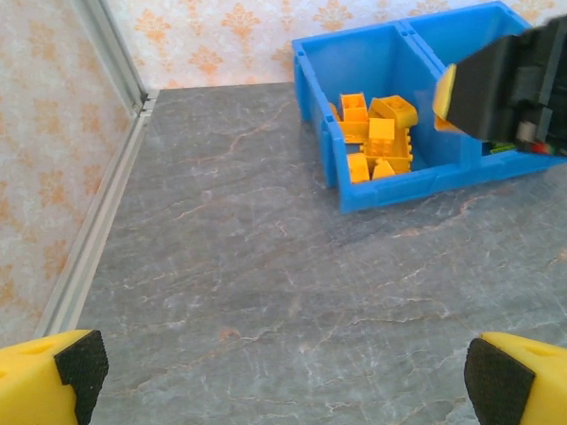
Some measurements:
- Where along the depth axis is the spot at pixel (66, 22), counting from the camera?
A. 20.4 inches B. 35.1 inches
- A
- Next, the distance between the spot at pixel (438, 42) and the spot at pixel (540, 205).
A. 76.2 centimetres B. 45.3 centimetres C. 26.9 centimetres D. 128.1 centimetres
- C
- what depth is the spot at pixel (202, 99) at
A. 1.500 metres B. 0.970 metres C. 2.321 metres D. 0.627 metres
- D
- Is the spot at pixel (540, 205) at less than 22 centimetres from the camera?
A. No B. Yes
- A
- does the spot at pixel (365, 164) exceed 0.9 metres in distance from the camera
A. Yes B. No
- B
